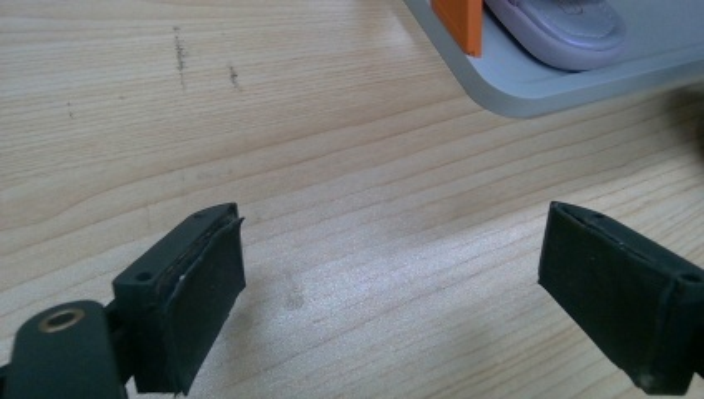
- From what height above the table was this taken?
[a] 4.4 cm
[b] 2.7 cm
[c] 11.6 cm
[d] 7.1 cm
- [c] 11.6 cm
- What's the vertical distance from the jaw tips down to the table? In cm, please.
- 1.6 cm
